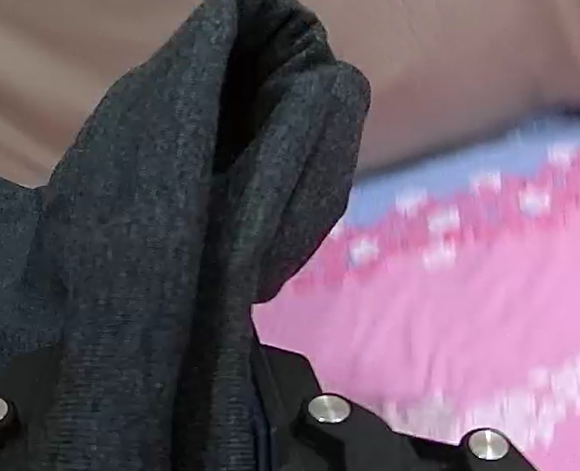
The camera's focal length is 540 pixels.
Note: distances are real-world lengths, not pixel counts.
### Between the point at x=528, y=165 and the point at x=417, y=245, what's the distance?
roughly 17.2 cm

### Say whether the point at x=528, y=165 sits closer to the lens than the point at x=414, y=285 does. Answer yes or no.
no

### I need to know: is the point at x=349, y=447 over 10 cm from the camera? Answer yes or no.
no

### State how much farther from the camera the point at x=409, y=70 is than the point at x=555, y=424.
roughly 25.0 cm

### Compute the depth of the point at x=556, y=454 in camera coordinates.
roughly 28.9 cm

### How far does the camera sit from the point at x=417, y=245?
roughly 54.4 cm

